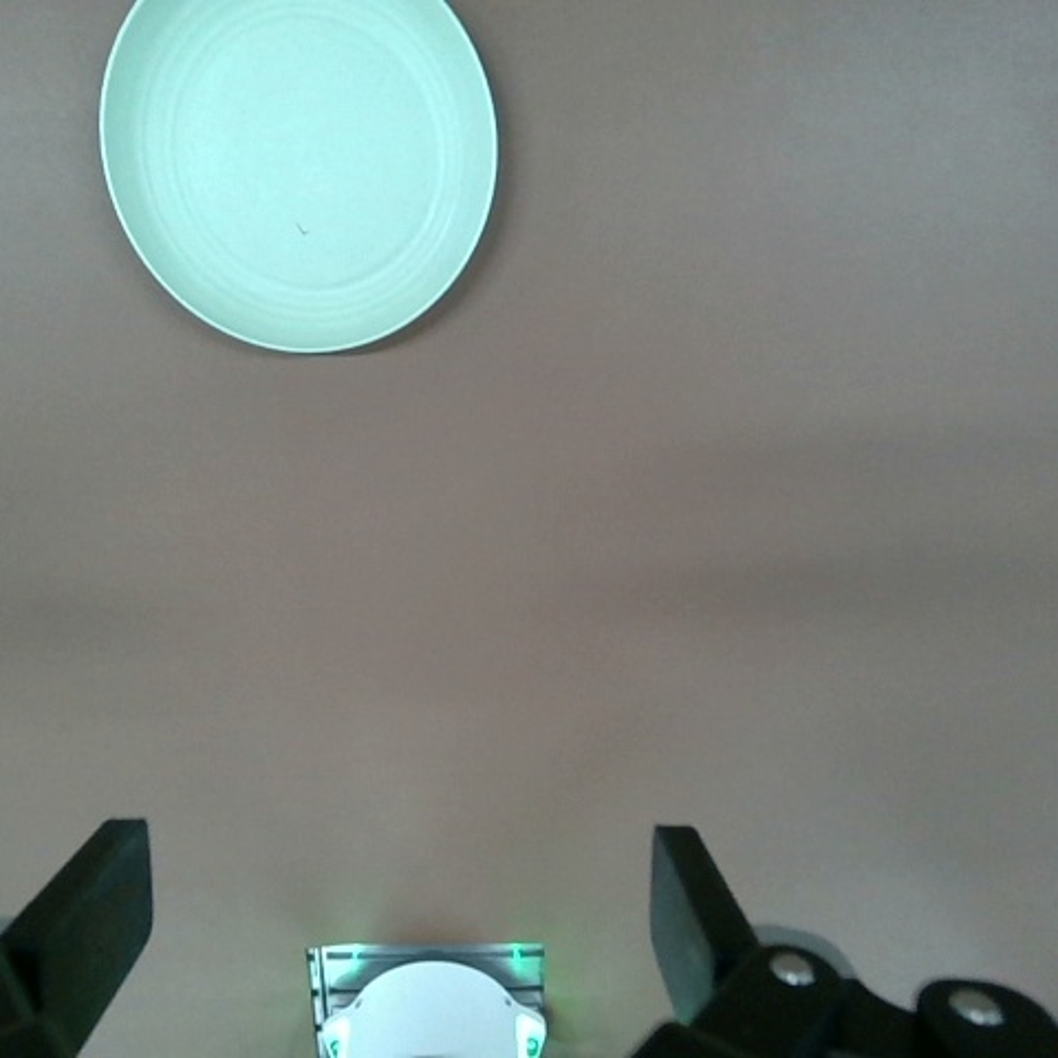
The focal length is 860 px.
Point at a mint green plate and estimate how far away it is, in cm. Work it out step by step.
Pixel: (300, 155)
Edges: (106, 176), (494, 176)
Size in the image = 494 - 106 = 388 px
Physical size: about 22.4 cm
Distance from the camera = focal length * physical size / size in the image = 860 * 22.4 / 388 = 49.6 cm
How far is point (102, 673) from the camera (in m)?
0.62
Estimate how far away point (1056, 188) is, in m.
0.51
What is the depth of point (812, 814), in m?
0.66
